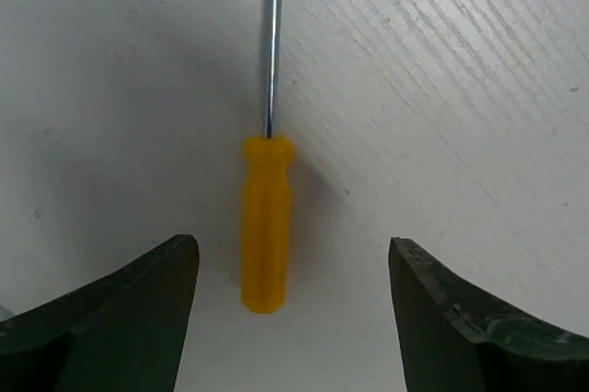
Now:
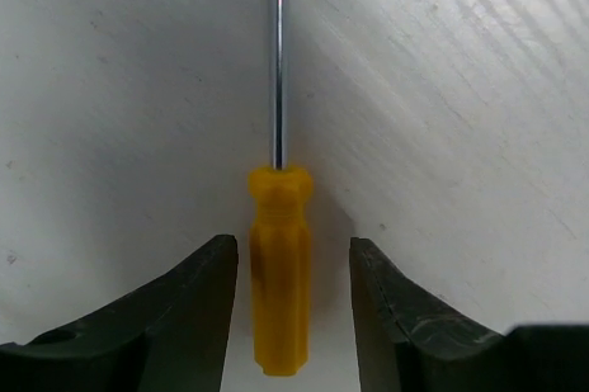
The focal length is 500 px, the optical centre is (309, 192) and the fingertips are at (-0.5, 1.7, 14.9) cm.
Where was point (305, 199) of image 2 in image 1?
[288, 163]
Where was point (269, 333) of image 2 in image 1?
[254, 275]
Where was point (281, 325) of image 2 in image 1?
[264, 268]
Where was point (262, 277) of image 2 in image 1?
[251, 227]
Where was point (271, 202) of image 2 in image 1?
[262, 163]
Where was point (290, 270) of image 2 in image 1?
[274, 222]
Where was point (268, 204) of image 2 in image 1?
[259, 165]
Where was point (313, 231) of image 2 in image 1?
[293, 191]
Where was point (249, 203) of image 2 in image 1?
[242, 166]
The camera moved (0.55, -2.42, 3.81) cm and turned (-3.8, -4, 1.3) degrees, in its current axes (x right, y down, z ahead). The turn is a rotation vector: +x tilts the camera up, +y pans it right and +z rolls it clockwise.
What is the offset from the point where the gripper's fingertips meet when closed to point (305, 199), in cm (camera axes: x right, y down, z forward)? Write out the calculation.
Match in image 1: (288, 163)
Lens distortion: small
Without the rotation = (288, 163) rotated by (3.8, 4, -1.3) degrees = (322, 130)
Parallax in y = 130 - 199 = -69 px
Pixels from centre = 130 - 192 = -62 px
Depth = (focal length * move down - pixels from centre * move ahead) / parallax = (500 * (-2.42) - (-62) * 3.81) / (-69) = (-1210 - (-236.22)) / (-69) = -973.78 / (-69) = 14.1 cm
Right of the camera = (x - centre x) * depth / focal length = (305 - 309) * 14.1 / 500 = -0.1 cm
Down from the camera = (y - centre y) * depth / focal length = (199 - 192) * 14.1 / 500 = 0.2 cm
From the fingertips = (right, down, depth) - fingertips = (-0.1, 0.2, 14.1) - (-0.5, 1.7, 14.9) = (0.4, -1.5, -0.8) cm
Would closing now pinch that exact spot? maybe
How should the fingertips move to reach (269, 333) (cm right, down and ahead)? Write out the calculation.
Match in image 1: (254, 275)
Lens distortion: small
Without the rotation = (254, 275) rotated by (3.8, 4, -1.3) degrees = (291, 242)
Parallax in y = 242 - 333 = -91 px
Pixels from centre = 242 - 192 = 50 px
Depth = (focal length * move down - pixels from centre * move ahead) / parallax = (500 * (-2.42) - 50 * 3.81) / (-91) = (-1210 - 190.5) / (-91) = -1400.5 / (-91) = 15.4 cm
Right of the camera = (x - centre x) * depth / focal length = (269 - 309) * 15.4 / 500 = -1.2 cm
Down from the camera = (y - centre y) * depth / focal length = (333 - 192) * 15.4 / 500 = 4.3 cm
From the fingertips = (right, down, depth) - fingertips = (-1.2, 4.3, 15.4) - (-0.5, 1.7, 14.9) = (-0.7, 2.6, 0.5) cm
Would closing now pinch that exact spot? no
